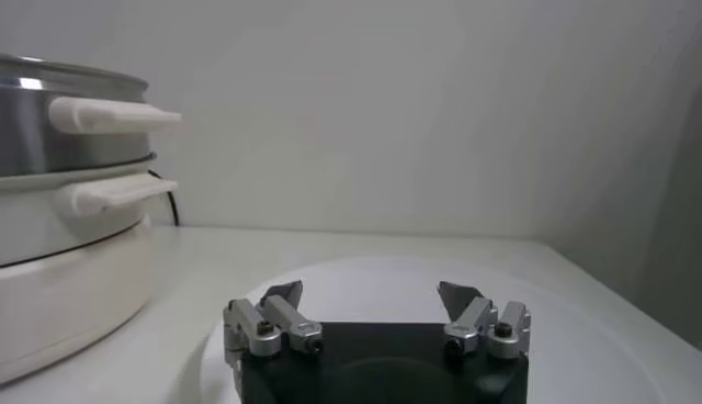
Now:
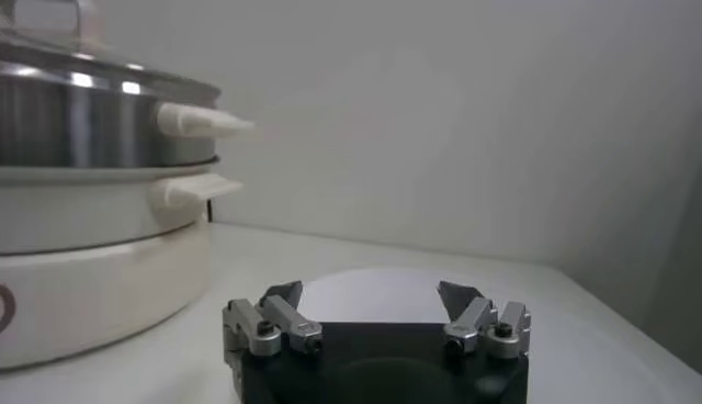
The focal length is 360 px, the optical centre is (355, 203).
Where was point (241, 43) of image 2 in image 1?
[189, 31]
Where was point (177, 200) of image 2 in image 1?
[88, 207]
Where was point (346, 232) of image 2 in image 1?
[320, 223]
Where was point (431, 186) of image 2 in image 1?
[405, 167]
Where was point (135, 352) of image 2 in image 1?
[60, 380]
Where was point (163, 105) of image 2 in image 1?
[56, 100]
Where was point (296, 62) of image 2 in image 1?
[249, 46]
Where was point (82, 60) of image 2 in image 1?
out of view
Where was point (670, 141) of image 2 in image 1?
[655, 98]
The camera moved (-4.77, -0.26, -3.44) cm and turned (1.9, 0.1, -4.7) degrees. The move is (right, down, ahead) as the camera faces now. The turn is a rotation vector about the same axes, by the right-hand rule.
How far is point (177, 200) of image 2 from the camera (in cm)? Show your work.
Same point in image 1: (88, 207)
Lens distortion: small
With the camera's turn undone = (88, 207) rotated by (-1.9, -0.1, 4.7) degrees = (87, 197)
Parallax in x = 87 - 177 = -90 px
Pixels from centre = 87 - 355 = -268 px
Depth = (focal length × move right - pixels from centre × move ahead) / parallax = (360 × (-4.77) - (-268) × (-3.44)) / (-90) = (-1717.2 - 921.92) / (-90) = -2639.12 / (-90) = 29.3 cm
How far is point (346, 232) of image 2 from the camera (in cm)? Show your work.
Same point in image 1: (320, 223)
Lens distortion: small
With the camera's turn undone = (320, 223) rotated by (-1.9, -0.1, 4.7) degrees = (317, 232)
Parallax in x = 317 - 346 = -29 px
Pixels from centre = 317 - 355 = -38 px
Depth = (focal length × move right - pixels from centre × move ahead) / parallax = (360 × (-4.77) - (-38) × (-3.44)) / (-29) = (-1717.2 - 130.72) / (-29) = -1847.92 / (-29) = 63.7 cm
